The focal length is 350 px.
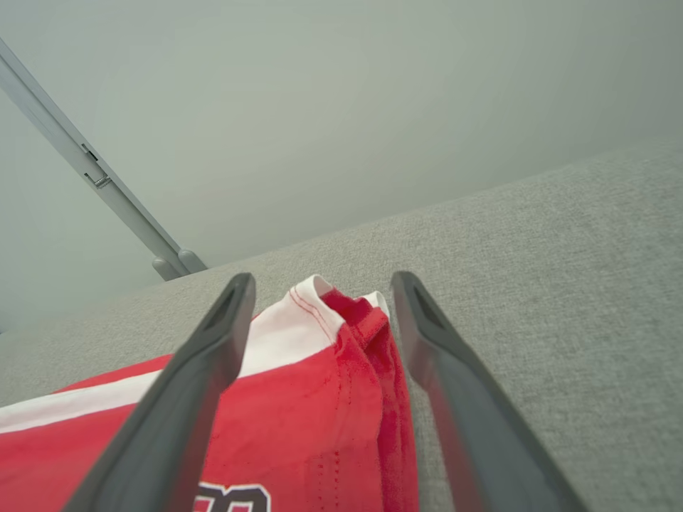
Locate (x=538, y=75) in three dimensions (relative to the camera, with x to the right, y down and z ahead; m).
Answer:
(0.209, -0.192, 0.383)

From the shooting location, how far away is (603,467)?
9.8 cm

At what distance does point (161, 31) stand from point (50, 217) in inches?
18.45

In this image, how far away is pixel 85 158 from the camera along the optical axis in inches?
21.46

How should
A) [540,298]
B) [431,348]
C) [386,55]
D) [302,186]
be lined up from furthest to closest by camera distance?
1. [302,186]
2. [386,55]
3. [540,298]
4. [431,348]

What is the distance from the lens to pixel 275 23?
1.261ft

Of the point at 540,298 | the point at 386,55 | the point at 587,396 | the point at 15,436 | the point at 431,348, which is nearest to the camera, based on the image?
the point at 431,348

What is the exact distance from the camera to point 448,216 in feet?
0.714

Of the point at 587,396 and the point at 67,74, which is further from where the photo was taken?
the point at 67,74

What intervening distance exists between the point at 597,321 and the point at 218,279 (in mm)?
239

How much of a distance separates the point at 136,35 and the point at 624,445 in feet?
1.841

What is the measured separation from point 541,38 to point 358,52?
18.4cm

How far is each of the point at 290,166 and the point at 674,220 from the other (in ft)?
1.398

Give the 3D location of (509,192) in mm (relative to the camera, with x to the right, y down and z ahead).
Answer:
(97, -37, 212)

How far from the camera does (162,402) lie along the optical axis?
6.3 centimetres

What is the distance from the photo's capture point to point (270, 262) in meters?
0.265

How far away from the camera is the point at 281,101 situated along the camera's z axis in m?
0.443

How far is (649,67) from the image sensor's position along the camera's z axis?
362 mm

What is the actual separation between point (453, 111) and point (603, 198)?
0.932ft

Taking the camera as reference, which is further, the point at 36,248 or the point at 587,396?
the point at 36,248

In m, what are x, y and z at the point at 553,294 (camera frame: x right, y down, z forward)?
(0.084, 0.015, 0.145)

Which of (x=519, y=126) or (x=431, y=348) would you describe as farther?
(x=519, y=126)

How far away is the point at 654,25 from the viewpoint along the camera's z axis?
0.337 m
